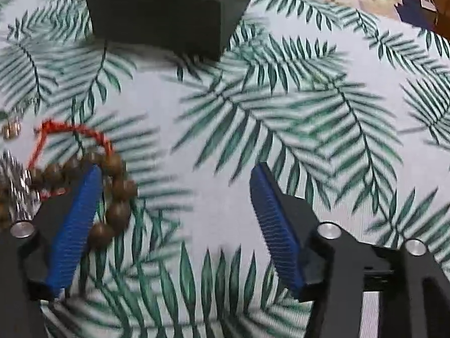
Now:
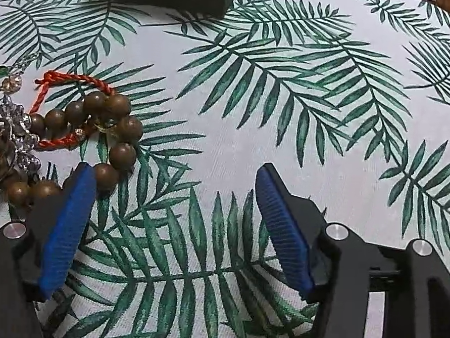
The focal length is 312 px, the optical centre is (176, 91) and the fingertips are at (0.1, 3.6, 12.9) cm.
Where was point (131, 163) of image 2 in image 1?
[126, 219]
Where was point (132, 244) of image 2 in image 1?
[128, 295]
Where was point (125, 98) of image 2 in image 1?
[120, 157]
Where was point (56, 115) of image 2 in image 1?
[55, 171]
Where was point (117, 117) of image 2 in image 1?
[112, 176]
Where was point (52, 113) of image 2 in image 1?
[51, 168]
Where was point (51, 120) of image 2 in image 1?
[50, 175]
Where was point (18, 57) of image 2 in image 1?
[17, 100]
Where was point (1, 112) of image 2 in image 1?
[2, 165]
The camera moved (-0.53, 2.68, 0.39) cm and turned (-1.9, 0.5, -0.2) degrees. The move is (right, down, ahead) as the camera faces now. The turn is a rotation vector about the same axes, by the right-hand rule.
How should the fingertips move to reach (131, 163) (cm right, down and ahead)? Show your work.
Match in image 1: (126, 219)
Lens distortion: too large to triangulate
Depth by eye ≈ 14.7 cm
Right of the camera = (x − centre x) × depth / focal length = (131 − 176) × 14.7 / 312 = -2.1 cm
Down from the camera = (y − centre y) × depth / focal length = (163 − 91) × 14.7 / 312 = 3.4 cm
Offset = (right, down, depth) − fingertips = (-2.1, 3.4, 14.7) − (0.1, 3.6, 12.9) = (-2.2, -0.2, 1.8) cm
Between the fingers? no
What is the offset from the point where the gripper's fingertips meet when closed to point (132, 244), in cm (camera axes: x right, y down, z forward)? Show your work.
Match in image 1: (128, 295)
Lens distortion: too large to triangulate
Depth by eye ≈ 12.5 cm
Right of the camera ≈ -1.9 cm
Down from the camera ≈ 6.7 cm
Offset = (right, down, depth) − fingertips = (-1.9, 6.7, 12.5) − (0.1, 3.6, 12.9) = (-2.0, 3.1, -0.4) cm
Between the fingers? no
